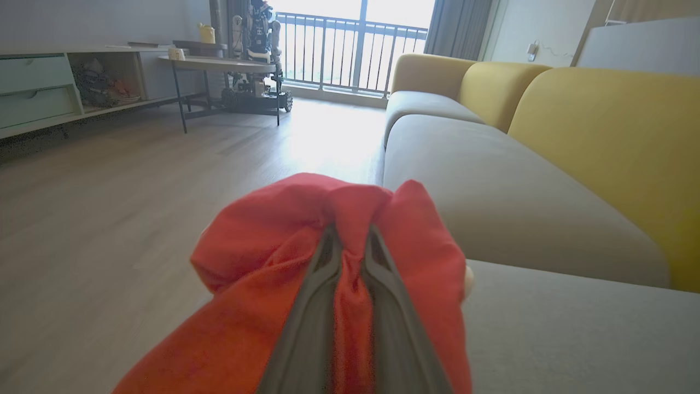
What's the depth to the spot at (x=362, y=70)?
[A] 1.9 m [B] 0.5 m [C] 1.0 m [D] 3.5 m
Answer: D
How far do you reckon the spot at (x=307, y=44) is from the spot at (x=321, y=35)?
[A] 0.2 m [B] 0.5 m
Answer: A
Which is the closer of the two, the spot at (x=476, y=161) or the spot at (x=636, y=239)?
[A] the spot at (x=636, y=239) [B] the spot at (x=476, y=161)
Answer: A
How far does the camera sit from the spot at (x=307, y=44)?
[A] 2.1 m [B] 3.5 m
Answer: B
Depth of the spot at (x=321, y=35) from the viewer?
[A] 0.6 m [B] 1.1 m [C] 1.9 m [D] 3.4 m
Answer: D
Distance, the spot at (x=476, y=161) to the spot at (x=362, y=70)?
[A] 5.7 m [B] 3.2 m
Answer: B
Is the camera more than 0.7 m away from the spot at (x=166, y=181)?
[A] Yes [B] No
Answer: A
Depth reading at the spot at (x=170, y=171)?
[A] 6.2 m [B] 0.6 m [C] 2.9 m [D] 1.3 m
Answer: D
